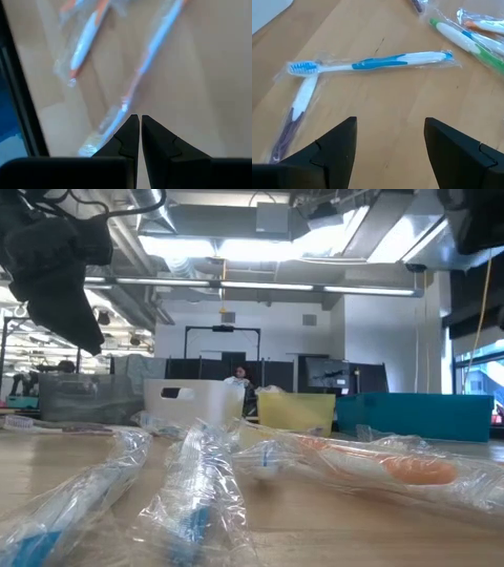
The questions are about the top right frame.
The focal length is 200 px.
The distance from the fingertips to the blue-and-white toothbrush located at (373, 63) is 118 millimeters.
